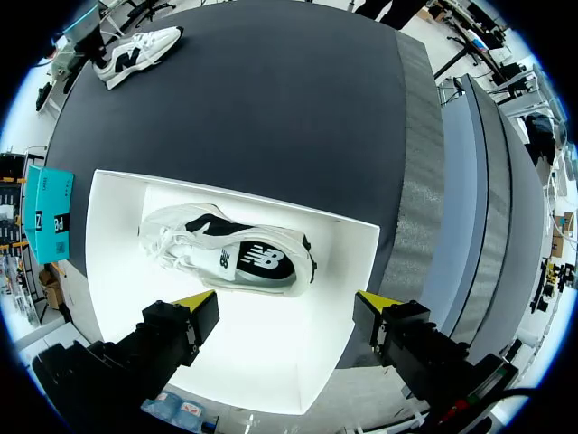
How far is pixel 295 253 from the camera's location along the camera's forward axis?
0.210 m

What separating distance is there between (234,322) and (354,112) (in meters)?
0.453

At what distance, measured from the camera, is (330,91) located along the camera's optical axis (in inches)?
11.78

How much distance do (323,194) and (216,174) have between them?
0.184m

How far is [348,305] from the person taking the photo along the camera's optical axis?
0.196 meters

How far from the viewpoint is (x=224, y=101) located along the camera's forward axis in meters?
0.297

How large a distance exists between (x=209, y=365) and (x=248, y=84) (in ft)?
1.857

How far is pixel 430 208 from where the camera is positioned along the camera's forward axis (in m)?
0.314

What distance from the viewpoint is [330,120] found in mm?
302

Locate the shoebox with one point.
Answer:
[118, 272]

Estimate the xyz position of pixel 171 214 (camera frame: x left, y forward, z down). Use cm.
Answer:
(17.8, 25.4, -1.1)

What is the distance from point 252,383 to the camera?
24.2 centimetres

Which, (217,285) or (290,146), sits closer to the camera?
(217,285)

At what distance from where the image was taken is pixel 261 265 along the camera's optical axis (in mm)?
267

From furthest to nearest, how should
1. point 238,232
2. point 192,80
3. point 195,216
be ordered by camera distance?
point 192,80, point 195,216, point 238,232

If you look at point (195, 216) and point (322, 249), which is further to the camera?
point (322, 249)

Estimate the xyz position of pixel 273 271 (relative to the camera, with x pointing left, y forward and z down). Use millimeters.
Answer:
(20, 267, 71)

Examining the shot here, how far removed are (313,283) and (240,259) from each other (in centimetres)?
13.1
